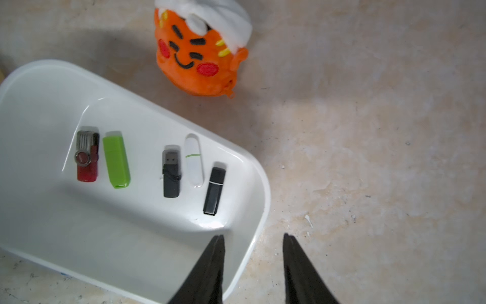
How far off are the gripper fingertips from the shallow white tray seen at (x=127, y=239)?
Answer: 182 millimeters.
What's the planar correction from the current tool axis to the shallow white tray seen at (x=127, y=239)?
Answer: Left 141 millimeters, down 89 millimeters.
